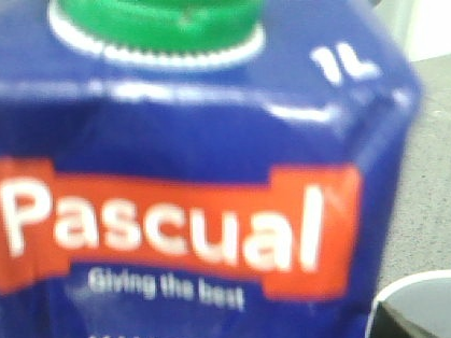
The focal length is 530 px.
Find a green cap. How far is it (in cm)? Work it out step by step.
Location: (159, 26)
Opposite edges: (79, 26), (254, 26)
Span in the image = 254 - 79 = 175 px
Physical span ~ 2.3 cm
Depth = focal length * physical span / span in the image = 530 * 2.3 / 175 = 7.0 cm
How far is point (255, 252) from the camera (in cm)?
6.6
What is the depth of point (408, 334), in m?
0.089
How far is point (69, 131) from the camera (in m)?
0.061
